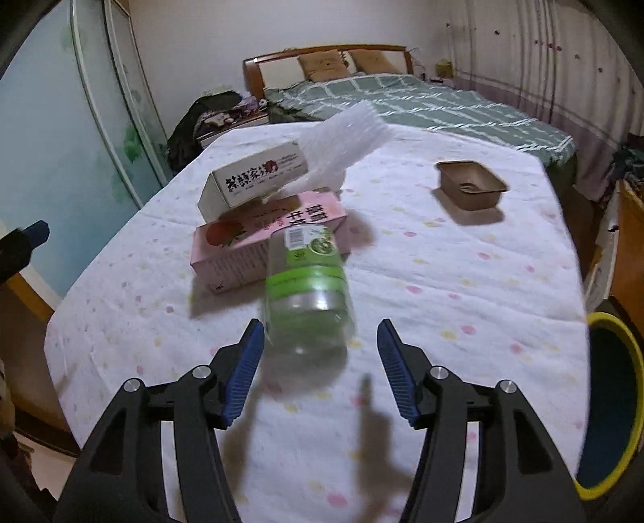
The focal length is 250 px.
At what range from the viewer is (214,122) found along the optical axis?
5.036 ft

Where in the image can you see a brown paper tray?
[469, 185]

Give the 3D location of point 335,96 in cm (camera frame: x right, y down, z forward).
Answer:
(11.7, -123.8, 152.9)

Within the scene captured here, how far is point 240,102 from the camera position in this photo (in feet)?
5.306

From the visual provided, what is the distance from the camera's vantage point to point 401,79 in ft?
5.948

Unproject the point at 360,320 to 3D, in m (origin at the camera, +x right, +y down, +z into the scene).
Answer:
(0.027, 0.037, 0.158)

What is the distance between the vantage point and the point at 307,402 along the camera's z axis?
126mm

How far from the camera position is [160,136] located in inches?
62.84

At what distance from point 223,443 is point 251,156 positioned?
189mm

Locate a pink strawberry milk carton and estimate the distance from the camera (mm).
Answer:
(266, 237), 168 mm

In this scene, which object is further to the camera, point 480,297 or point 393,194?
point 393,194

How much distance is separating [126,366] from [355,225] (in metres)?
0.242

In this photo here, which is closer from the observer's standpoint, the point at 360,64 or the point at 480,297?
the point at 480,297

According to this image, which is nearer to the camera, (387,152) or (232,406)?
(232,406)

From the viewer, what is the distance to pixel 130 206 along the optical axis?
735mm

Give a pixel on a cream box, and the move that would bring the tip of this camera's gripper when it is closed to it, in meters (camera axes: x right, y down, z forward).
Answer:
(254,181), offset (-0.046, -0.093, 0.032)

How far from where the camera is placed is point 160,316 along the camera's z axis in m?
0.181

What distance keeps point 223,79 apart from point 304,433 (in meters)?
2.463

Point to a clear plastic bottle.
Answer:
[306,278]

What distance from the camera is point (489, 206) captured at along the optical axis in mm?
210

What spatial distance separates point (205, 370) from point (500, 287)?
19.8cm
